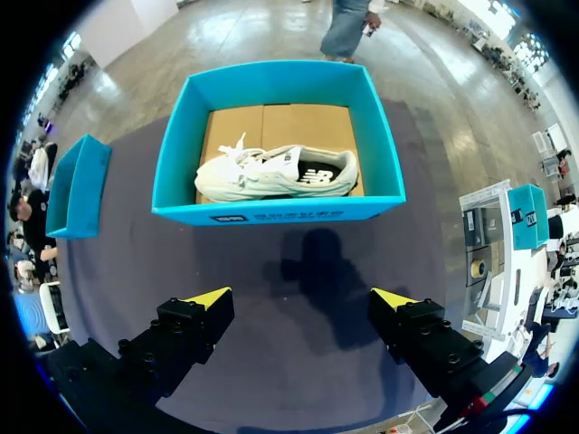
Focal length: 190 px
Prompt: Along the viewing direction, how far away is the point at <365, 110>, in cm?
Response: Its depth is about 31.4 centimetres.

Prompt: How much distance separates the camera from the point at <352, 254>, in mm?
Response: Maybe 364 millimetres.

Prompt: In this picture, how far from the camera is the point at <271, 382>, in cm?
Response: 31.2 centimetres or so.

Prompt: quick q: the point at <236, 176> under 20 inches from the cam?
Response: Yes.

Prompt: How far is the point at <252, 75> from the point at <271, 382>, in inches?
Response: 26.1 inches or so.

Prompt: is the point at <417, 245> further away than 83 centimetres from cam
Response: No.

